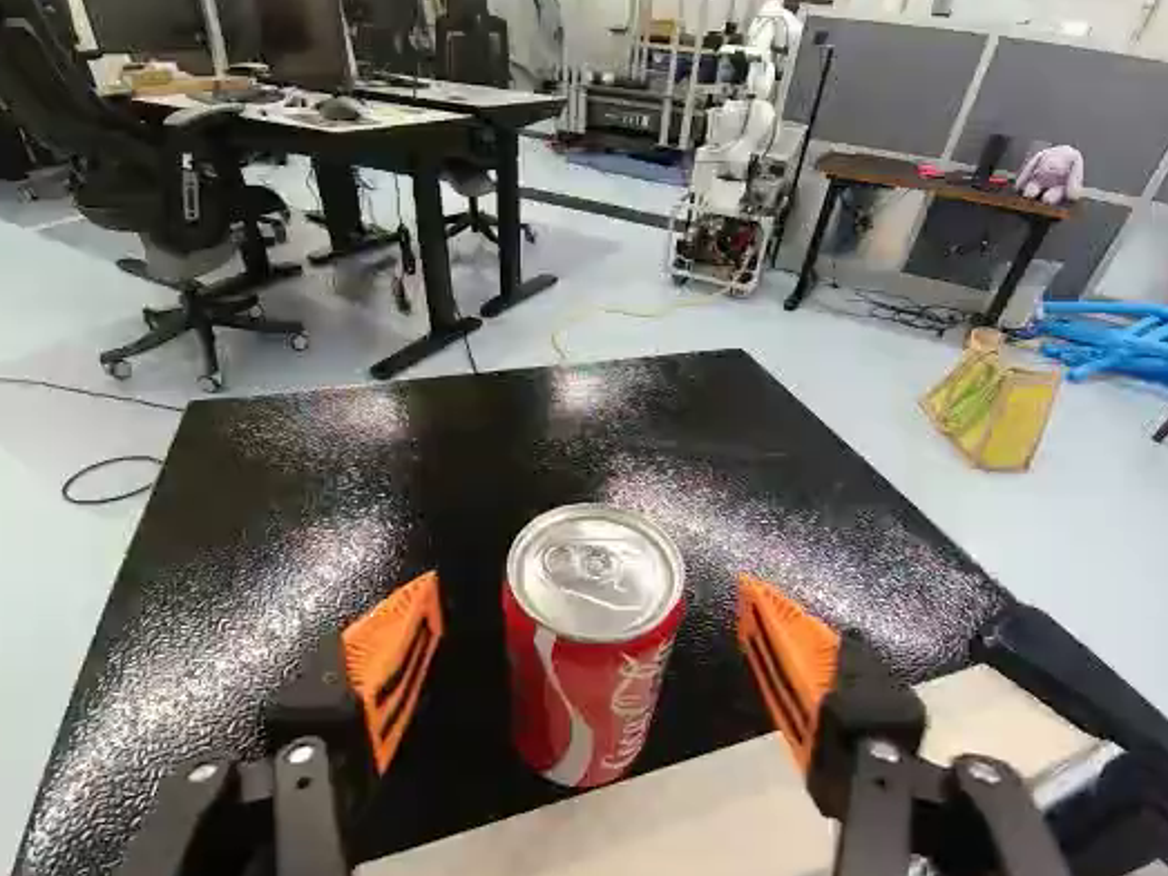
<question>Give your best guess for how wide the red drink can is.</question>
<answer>about 5.0 centimetres</answer>
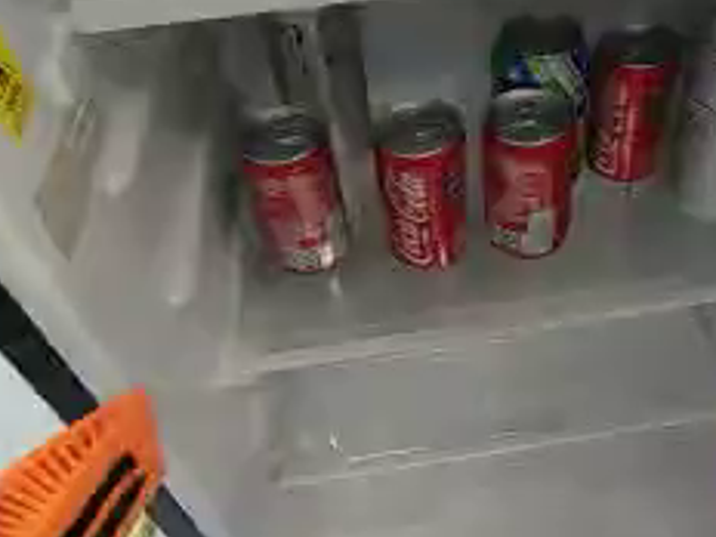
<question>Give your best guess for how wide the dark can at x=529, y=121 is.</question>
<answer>about 5.5 centimetres</answer>
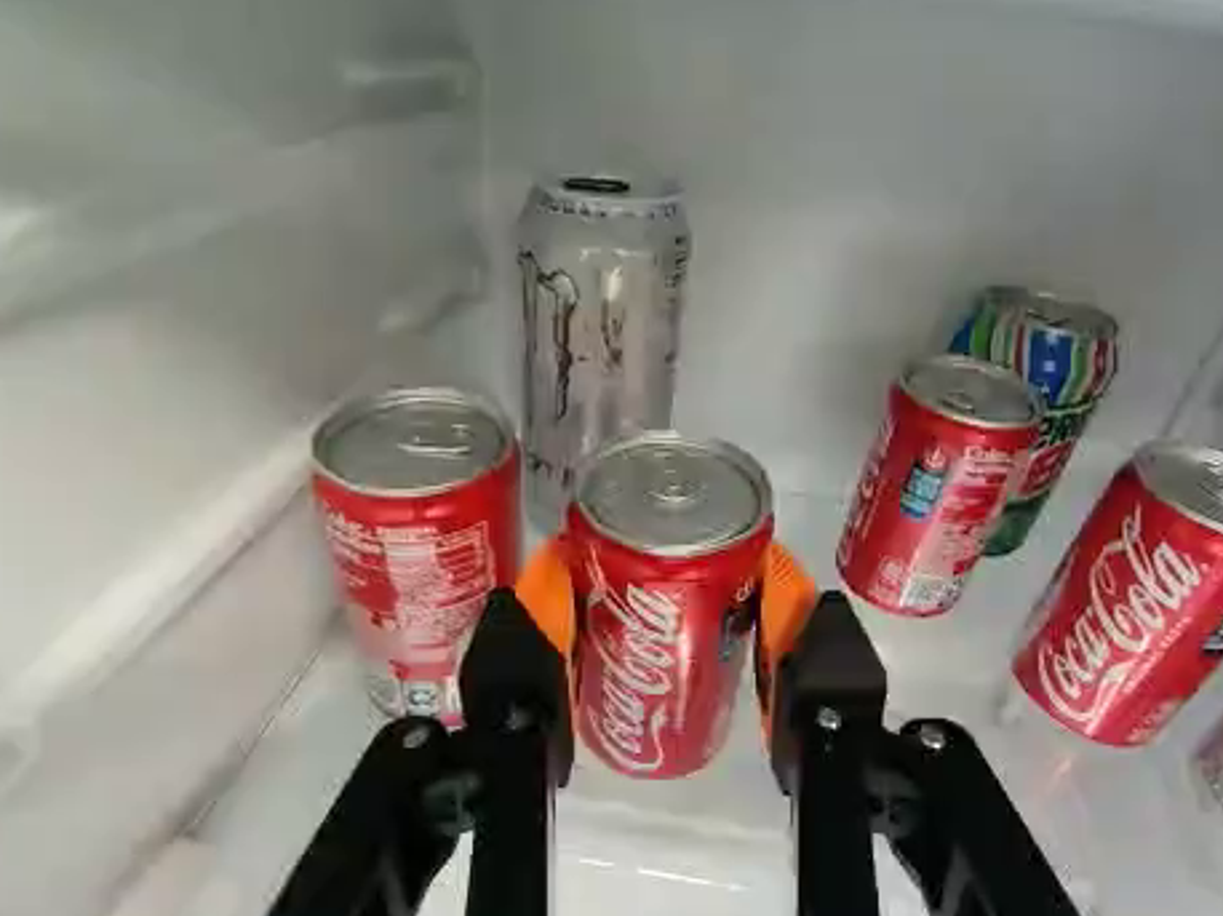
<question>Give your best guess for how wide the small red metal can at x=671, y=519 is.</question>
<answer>about 3.8 centimetres</answer>
